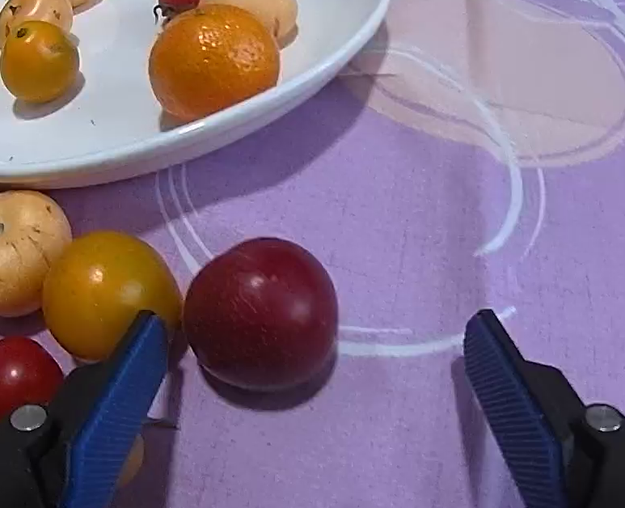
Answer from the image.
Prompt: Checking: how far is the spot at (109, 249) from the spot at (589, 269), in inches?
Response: 6.0 in

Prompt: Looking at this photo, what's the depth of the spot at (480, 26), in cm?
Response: About 24.0 cm.

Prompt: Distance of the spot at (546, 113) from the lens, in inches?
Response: 7.8 in from the camera.

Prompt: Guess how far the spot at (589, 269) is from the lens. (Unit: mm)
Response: Maybe 153 mm.

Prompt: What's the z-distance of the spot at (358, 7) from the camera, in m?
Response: I'd say 0.203 m.

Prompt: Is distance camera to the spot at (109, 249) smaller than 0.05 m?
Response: No

